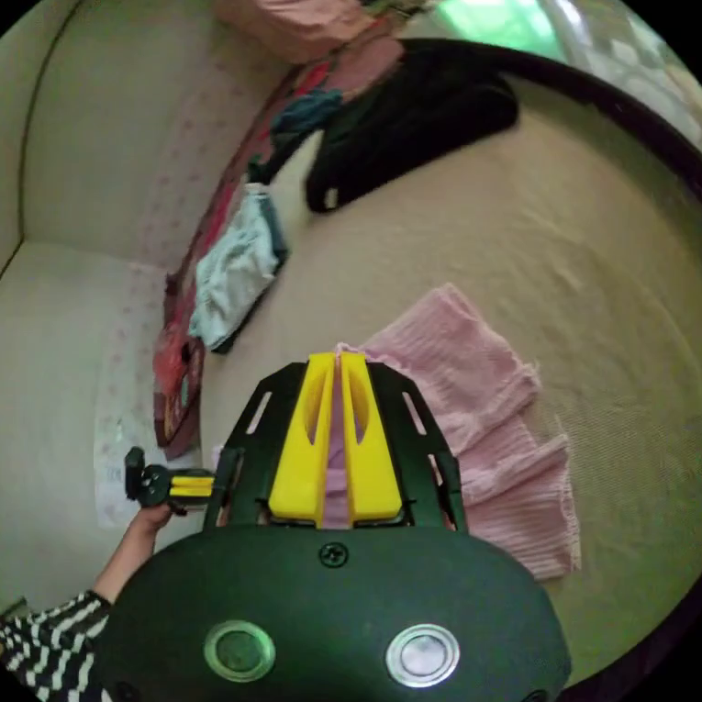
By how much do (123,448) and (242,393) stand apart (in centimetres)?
171.7

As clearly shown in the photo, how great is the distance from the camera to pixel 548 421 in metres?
0.126

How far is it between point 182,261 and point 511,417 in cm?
280.3

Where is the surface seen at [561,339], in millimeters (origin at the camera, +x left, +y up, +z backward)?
(-127, 8, -127)

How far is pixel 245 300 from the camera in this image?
15.44 inches

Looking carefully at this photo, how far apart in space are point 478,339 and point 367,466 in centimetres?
13.2

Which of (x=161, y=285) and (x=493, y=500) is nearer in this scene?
(x=493, y=500)

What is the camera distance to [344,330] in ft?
0.838

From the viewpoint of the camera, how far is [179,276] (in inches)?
81.19

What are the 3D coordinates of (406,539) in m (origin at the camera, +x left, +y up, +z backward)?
(-0.013, -0.040, -0.046)

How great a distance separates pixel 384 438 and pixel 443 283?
0.492ft

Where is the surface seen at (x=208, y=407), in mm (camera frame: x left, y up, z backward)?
(351, -140, -567)

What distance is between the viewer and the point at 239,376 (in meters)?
0.439

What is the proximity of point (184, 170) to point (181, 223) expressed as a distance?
19.75 inches

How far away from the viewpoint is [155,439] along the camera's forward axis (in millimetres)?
1461

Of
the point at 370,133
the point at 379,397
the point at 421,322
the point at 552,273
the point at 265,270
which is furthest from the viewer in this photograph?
the point at 265,270

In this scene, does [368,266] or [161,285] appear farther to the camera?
[161,285]

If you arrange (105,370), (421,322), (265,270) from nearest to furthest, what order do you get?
(421,322)
(265,270)
(105,370)

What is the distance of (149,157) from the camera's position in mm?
1234

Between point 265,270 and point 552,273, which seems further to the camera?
point 265,270

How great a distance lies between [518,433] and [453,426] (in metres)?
0.044

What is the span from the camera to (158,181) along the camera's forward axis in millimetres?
1420

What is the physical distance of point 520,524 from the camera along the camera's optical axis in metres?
0.119
